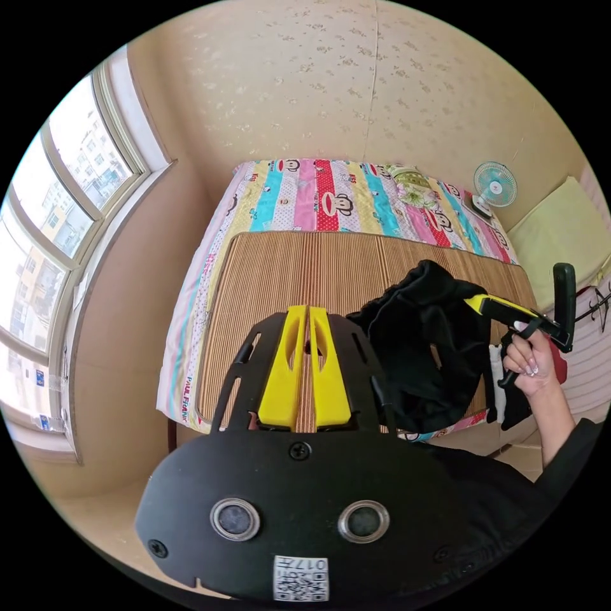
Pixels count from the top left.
sensor-to-spot at [314, 172] distance (m):
0.938
straight-line distance the spot at [296, 172] to the spot at [377, 214] (m):
0.591
the spot at [290, 154] to the spot at [394, 186] straight line (m):
0.748
the spot at [296, 172] range from camera (m):
0.944
distance from the spot at [412, 240] to the spot at [312, 182] (m):
0.652
lens-to-spot at [312, 182] distance (m):
0.904
farther one between the spot at [412, 240] and the spot at [394, 186]:
spot at [394, 186]
